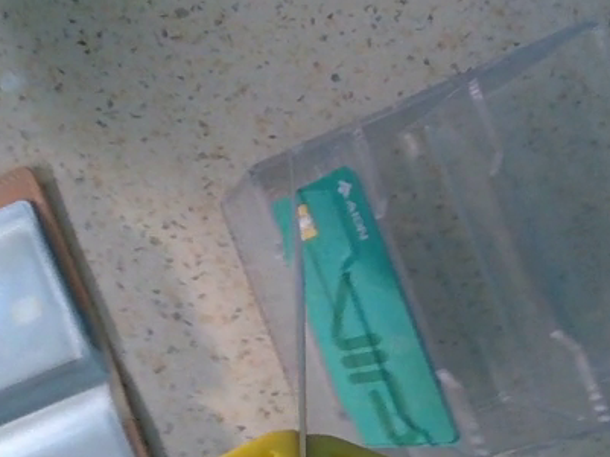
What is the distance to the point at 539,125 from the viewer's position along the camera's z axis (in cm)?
21.6

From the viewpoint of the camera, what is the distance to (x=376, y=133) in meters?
0.219

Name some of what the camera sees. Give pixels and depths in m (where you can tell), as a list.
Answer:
- thin credit card (368, 326): 0.182 m
- clear plastic tray (524, 255)

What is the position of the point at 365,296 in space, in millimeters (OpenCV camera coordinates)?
(18, 21, 180)

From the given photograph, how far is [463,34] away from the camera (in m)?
0.218

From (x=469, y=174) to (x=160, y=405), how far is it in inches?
5.58

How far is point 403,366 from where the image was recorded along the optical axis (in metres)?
0.176

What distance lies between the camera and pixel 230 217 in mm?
220

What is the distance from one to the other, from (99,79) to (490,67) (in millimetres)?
145

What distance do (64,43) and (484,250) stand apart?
0.175 metres

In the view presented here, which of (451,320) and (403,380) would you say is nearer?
(403,380)

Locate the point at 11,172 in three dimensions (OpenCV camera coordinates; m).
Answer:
(-0.109, -0.021, 0.220)

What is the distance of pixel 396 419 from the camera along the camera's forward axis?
183mm

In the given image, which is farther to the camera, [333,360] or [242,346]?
[242,346]

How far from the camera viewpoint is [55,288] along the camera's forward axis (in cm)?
21.1

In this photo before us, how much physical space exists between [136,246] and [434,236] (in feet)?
0.361

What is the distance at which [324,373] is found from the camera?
215 mm
